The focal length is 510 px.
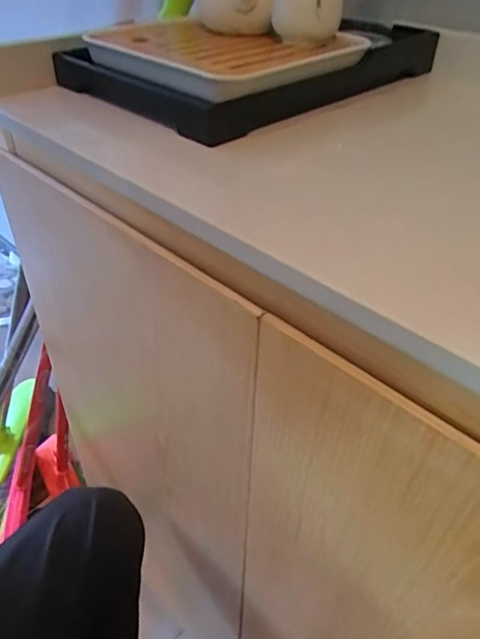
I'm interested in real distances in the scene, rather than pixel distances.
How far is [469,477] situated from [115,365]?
60.7 cm

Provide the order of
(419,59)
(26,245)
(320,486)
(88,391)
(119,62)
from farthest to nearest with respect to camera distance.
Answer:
(88,391)
(26,245)
(419,59)
(119,62)
(320,486)

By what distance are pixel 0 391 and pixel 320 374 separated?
0.601 meters

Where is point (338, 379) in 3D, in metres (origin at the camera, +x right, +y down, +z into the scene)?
(0.052, 0.032, 0.274)

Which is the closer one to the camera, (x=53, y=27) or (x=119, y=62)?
(x=119, y=62)

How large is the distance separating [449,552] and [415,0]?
63.0 centimetres

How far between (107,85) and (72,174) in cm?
10.5

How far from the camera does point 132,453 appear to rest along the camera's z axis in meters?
0.891

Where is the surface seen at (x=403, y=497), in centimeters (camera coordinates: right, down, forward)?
(8.8, 9.6, 27.8)

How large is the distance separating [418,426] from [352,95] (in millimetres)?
354

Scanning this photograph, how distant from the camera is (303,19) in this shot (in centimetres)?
45.7

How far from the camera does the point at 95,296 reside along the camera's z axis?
0.656 m

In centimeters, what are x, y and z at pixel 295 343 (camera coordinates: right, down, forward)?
(3.1, 1.3, 28.6)

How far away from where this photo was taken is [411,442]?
0.253m

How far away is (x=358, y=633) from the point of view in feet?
1.281

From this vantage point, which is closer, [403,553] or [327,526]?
[403,553]

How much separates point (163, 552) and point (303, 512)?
56.8 cm

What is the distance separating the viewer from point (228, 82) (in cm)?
39.1

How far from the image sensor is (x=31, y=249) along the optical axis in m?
0.596

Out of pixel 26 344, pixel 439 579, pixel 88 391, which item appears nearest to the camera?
pixel 439 579

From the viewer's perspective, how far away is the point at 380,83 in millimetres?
509

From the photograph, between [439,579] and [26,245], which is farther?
[26,245]

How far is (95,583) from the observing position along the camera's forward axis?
0.509 metres
